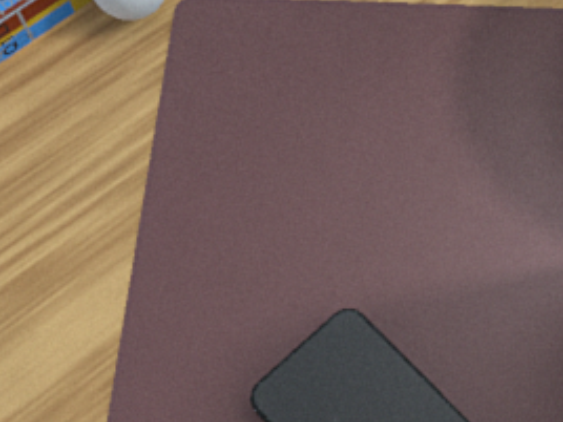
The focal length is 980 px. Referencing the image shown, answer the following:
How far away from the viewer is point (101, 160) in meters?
0.528

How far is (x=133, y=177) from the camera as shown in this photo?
522 mm

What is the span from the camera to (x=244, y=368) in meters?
0.472

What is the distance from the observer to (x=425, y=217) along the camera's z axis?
49.8cm
